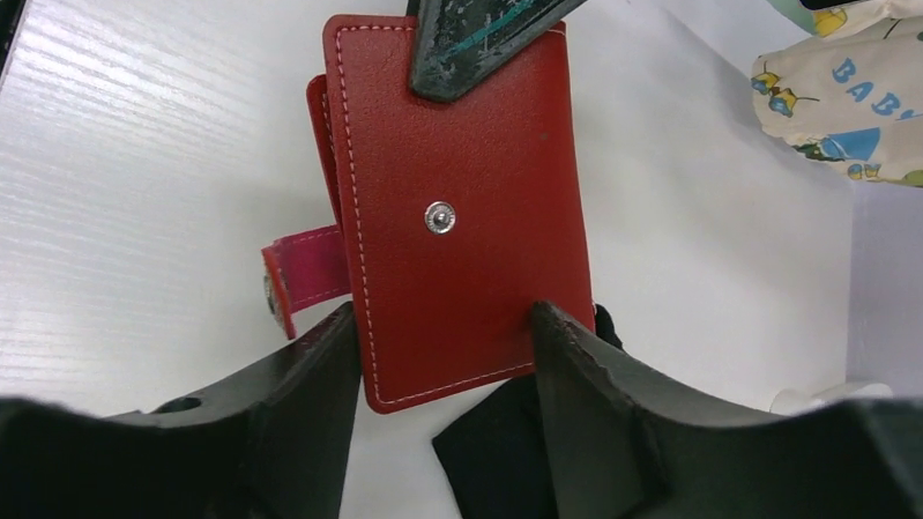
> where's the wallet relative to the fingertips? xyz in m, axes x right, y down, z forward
(0.002, -0.019, -0.015)
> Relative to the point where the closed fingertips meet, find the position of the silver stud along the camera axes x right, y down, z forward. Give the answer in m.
(-0.002, -0.027, -0.017)
